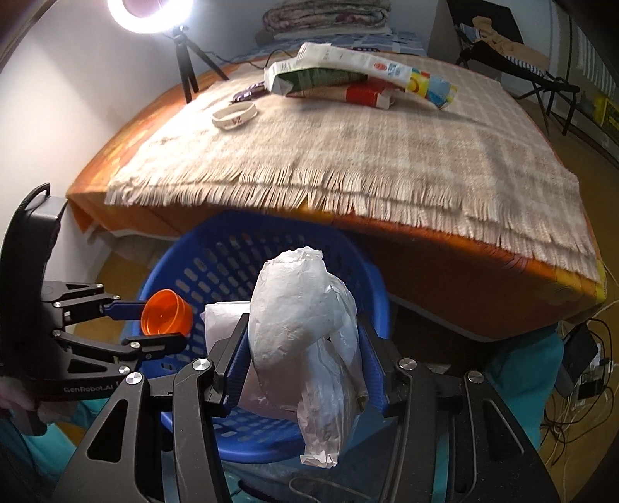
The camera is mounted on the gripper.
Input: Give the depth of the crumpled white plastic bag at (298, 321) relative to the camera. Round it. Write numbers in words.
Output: Nine centimetres.
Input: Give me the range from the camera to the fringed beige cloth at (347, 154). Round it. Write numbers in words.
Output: Nineteen centimetres.
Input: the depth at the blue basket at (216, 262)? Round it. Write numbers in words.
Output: Twenty-nine centimetres.
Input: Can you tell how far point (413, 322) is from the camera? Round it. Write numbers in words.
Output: Thirty-eight centimetres.
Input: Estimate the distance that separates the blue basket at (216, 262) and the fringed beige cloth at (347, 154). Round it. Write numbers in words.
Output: Twenty-one centimetres.
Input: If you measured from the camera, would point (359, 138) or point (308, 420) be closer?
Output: Point (308, 420).
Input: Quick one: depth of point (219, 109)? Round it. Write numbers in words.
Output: Thirty-one centimetres.
